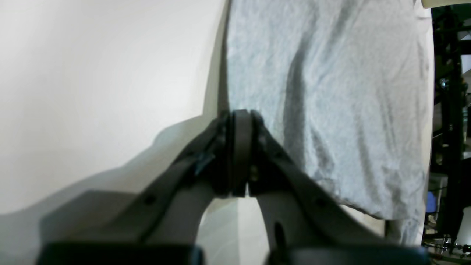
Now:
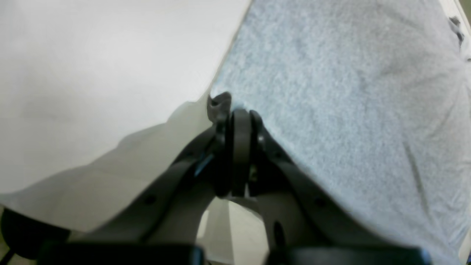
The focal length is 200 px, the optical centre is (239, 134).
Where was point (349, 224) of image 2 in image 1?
on the gripper
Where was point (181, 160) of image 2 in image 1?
on the gripper
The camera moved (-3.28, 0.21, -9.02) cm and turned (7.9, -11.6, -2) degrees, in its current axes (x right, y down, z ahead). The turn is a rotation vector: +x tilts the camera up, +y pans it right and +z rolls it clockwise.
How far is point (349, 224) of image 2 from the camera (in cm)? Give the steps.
Match in image 1: it moves with the camera, so can't triangulate
Depth ≈ 5.6 cm
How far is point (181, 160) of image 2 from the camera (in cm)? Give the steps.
Match in image 1: it moves with the camera, so can't triangulate
Depth ≈ 8.3 cm
